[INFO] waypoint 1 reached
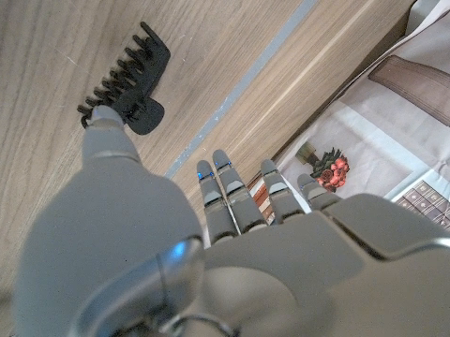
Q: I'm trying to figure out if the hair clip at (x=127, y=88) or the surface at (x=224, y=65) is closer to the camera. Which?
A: hair clip at (x=127, y=88)
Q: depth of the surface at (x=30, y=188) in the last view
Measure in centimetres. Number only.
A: 25.6
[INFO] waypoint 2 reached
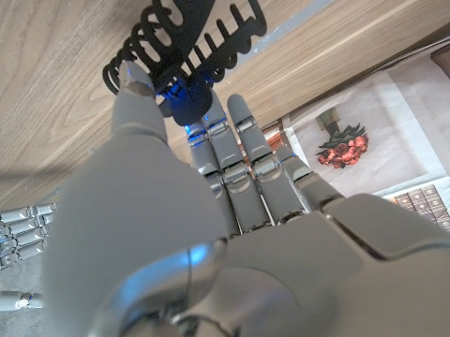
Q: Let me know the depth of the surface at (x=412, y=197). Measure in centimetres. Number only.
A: 35.3
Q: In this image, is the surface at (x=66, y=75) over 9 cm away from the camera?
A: yes
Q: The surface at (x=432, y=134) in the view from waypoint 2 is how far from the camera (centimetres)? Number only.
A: 33.5
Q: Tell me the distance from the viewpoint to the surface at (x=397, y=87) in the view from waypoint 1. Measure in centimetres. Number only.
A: 36.3
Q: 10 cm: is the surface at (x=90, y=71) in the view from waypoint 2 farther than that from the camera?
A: yes
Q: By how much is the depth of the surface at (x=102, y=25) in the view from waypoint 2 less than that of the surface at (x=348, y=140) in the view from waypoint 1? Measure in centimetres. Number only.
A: 22.1
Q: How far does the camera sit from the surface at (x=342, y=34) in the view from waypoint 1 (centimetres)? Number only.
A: 33.4
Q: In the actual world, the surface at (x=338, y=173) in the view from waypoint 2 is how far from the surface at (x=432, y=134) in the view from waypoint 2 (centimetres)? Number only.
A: 15.0
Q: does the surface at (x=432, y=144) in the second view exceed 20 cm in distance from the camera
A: yes
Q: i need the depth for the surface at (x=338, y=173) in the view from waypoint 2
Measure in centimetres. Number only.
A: 41.8
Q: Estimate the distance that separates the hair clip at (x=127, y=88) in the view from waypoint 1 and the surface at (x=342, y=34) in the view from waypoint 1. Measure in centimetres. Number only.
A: 33.7
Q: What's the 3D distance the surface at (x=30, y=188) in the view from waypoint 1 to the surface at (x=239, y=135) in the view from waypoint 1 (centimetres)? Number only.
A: 30.5
